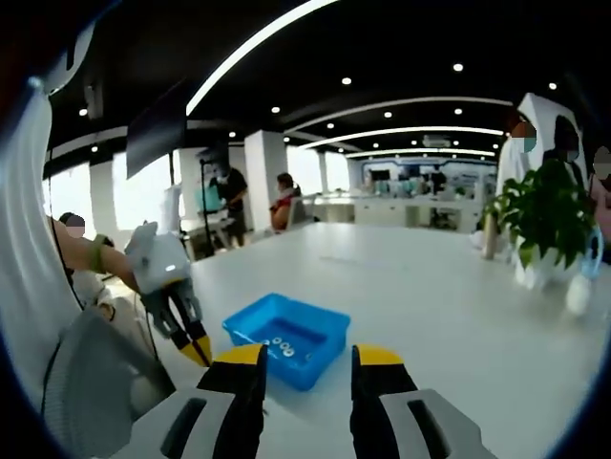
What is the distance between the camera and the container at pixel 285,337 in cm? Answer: approx. 32 centimetres
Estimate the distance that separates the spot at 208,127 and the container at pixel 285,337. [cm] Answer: approx. 425 centimetres
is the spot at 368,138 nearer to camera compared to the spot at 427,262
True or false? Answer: false
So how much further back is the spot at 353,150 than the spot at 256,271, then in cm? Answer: approx. 455 centimetres
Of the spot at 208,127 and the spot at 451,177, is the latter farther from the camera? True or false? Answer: true
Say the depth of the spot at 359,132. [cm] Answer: approx. 439 centimetres
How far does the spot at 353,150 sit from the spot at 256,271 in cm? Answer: approx. 553 centimetres
